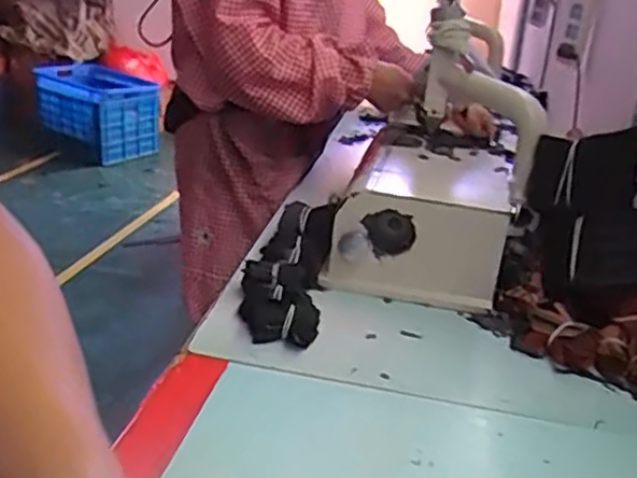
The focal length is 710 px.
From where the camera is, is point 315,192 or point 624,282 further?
point 315,192

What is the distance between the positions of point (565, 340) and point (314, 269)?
12.91 inches

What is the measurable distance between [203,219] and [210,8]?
1.233 feet

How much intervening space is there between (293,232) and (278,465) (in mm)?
374

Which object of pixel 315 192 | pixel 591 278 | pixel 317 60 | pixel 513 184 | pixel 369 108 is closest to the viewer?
pixel 591 278

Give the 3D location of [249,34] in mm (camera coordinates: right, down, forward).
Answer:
(-111, -324, 1123)

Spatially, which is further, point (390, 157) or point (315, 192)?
point (315, 192)

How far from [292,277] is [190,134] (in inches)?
20.12

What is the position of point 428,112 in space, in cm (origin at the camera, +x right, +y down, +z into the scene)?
(17.8, -20.4, 114.5)

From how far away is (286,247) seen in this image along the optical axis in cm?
98.4

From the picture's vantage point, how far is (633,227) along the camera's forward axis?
91.4 centimetres

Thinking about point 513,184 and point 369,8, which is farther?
point 369,8

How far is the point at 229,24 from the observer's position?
43.90 inches

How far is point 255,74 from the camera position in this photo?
1.13m

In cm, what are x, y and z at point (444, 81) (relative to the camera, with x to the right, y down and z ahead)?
(19.5, -24.4, 109.6)

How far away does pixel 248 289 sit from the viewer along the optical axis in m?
0.89

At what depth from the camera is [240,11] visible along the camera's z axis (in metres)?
1.15

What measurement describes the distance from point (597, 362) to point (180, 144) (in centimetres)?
83.4

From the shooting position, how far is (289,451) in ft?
2.40

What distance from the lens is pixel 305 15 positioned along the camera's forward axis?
128.0 cm

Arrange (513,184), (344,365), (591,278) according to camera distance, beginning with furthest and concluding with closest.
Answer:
(513,184), (591,278), (344,365)

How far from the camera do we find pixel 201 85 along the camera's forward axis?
48.33 inches

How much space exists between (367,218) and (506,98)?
0.28m
